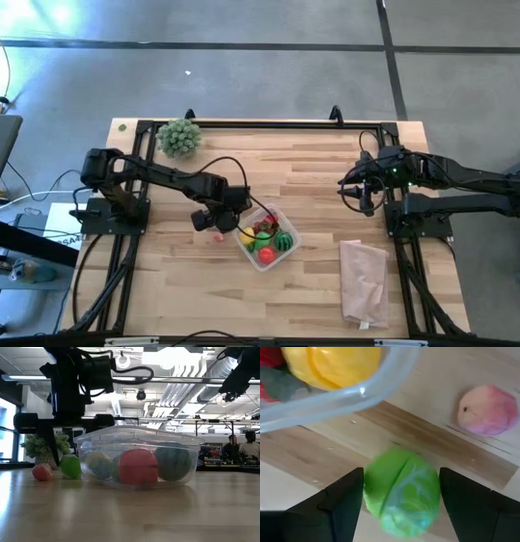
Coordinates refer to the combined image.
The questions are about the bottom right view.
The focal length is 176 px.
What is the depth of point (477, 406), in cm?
9.8
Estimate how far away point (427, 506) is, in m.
0.088
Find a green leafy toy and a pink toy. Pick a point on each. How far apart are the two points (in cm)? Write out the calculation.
Green leafy toy: at (401, 493), depth ≈ 8.6 cm
Pink toy: at (487, 409), depth ≈ 9.4 cm
Gap in the image plane ≈ 6.4 cm
Depth gap = 9.4 − 8.6 = 0.8 cm
Distance = √(gap in the image plane² + depth gap²) = √(6.4² + 0.8²) = 6.4 cm
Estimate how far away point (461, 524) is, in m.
0.082
